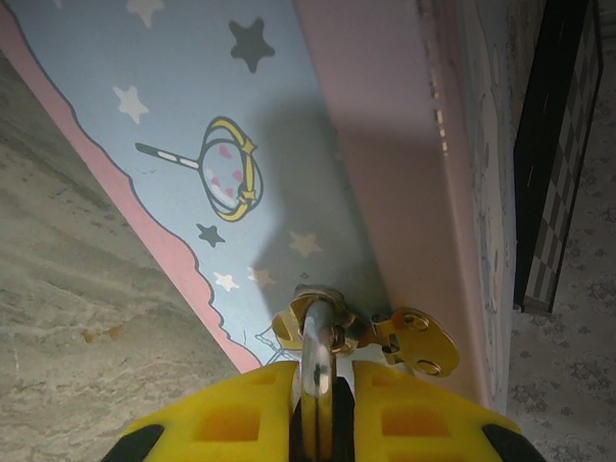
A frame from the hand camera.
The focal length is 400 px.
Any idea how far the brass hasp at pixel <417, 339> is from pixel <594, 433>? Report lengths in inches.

Around 24.3 inches

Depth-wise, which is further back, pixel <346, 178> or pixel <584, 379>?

Pixel <584, 379>

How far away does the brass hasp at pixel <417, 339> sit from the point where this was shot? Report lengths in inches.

Around 3.2 inches

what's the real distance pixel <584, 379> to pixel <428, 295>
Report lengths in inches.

Around 24.4 inches

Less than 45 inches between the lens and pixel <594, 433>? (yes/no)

Yes

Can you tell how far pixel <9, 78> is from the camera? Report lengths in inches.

Around 3.8 inches

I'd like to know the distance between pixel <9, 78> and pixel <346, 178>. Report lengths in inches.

Around 3.6 inches

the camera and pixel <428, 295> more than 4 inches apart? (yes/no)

No

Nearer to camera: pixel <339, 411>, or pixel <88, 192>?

Pixel <339, 411>

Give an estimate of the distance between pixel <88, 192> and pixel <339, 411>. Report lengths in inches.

Around 3.6 inches

